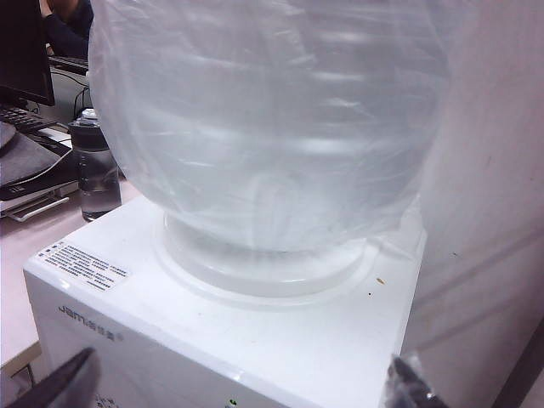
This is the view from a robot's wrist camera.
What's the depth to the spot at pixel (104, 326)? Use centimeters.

~26.6 centimeters

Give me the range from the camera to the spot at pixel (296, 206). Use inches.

~10.5 inches

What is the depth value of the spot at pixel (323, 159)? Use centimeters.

~24.8 centimeters

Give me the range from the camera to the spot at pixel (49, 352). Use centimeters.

~30.6 centimeters

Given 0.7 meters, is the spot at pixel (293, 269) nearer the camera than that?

yes

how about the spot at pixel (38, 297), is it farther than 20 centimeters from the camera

yes

